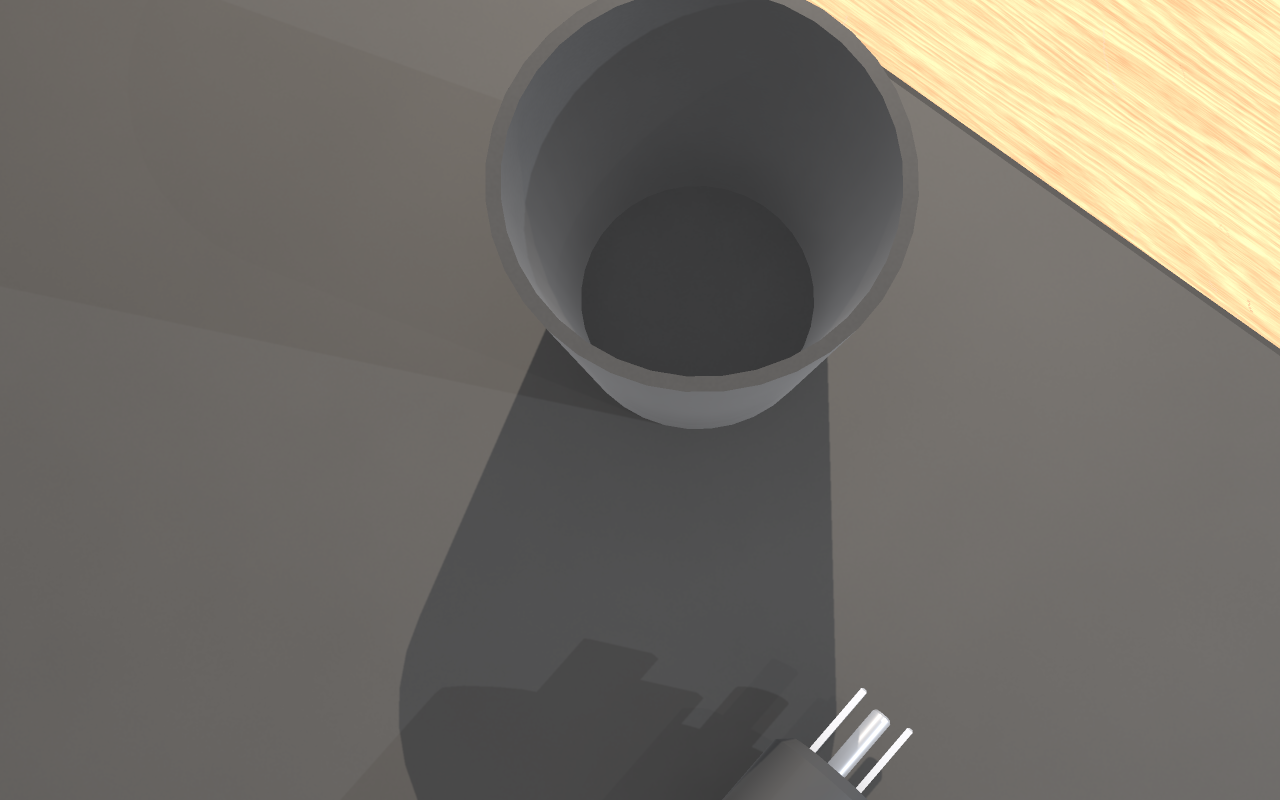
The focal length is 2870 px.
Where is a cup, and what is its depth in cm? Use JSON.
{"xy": [701, 197], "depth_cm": 65.0}
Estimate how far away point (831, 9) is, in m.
1.42
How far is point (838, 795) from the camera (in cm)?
59.3
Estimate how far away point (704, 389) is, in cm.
54.3
